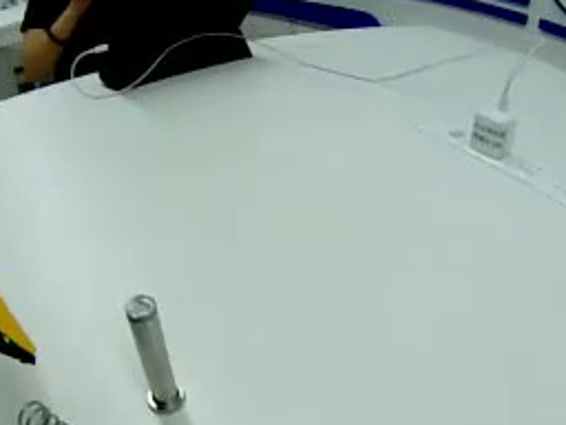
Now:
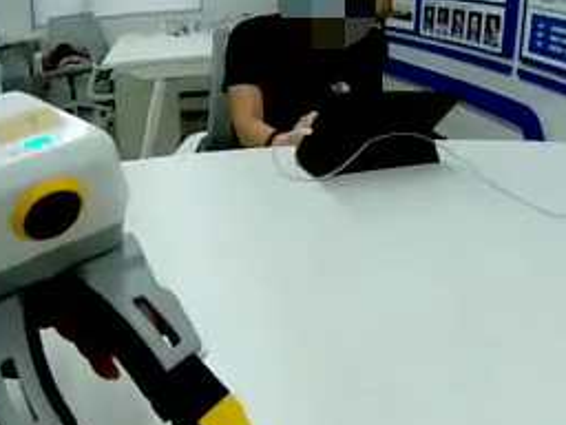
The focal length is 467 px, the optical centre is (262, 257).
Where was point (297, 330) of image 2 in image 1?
[84, 225]
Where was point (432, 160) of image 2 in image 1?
[243, 56]
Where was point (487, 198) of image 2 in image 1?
[302, 76]
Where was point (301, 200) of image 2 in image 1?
[109, 117]
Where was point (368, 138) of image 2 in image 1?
[169, 44]
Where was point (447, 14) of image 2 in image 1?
out of view
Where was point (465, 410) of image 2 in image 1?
[273, 264]
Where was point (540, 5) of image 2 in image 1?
out of view
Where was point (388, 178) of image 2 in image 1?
[198, 80]
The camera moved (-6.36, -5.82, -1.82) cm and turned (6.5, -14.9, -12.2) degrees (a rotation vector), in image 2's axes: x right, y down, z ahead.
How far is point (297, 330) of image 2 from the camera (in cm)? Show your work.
In image 1: (84, 225)
Lens distortion: too large to triangulate
Estimated depth: about 34.8 cm
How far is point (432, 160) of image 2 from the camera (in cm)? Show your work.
In image 1: (243, 56)
Lens distortion: too large to triangulate
Estimated depth: about 68.9 cm
